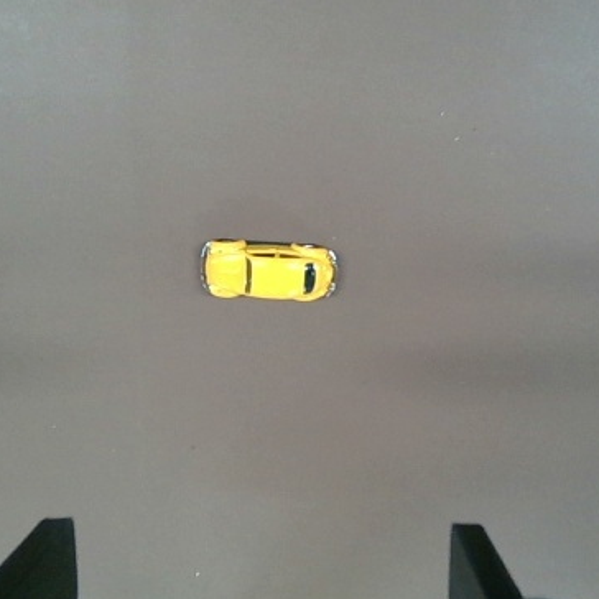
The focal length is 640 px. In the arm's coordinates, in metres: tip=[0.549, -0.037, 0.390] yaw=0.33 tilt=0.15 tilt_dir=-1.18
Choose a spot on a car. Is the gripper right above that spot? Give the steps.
Car: pixel (270, 272)
Where the gripper would land: (287, 261)
Gap right in the image ≈ -0.013 m
Gap up in the image ≈ -0.008 m
Image right, in the arm's axes = (cos(yaw), sin(yaw)) = (cos(0.33), sin(0.33)) = (0.946, 0.324)
Image up, in the arm's axes = (-sin(yaw), cos(yaw)) = (-0.324, 0.946)
Move = gap right × image right + gap up × image up = -0.013 × (0.946, 0.324) + (-0.008) × (-0.324, 0.946) = (-0.010, -0.012) m
New position = tip + move = (0.549, -0.037) + (-0.010, -0.012) = (0.539, -0.049) m
Distance to move = √((-0.010)² + (-0.012)²) = 0.016 m
Lined up (within 0.02 m)? 0.016 < 0.02, so yes
